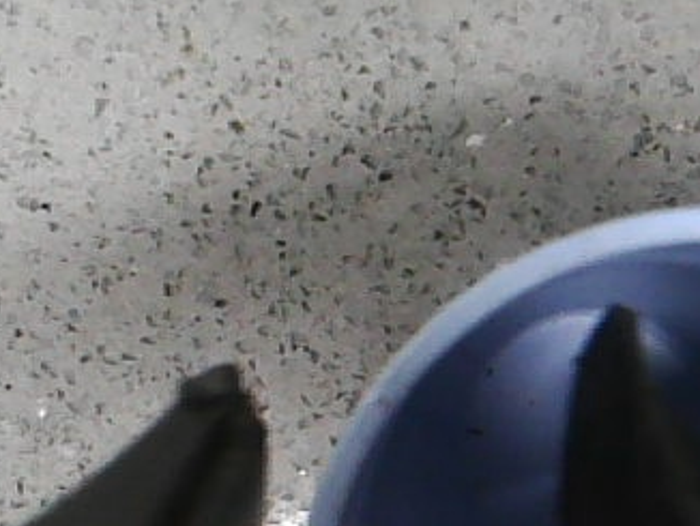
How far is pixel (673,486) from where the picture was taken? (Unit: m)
0.093 meters or so.
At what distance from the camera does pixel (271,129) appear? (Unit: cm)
20.3 centimeters.
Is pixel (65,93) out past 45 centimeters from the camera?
no
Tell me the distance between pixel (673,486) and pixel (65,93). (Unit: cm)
Looks like 15.2 centimeters.
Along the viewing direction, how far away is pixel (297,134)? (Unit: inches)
Its depth is about 8.0 inches.
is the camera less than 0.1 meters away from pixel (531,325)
no
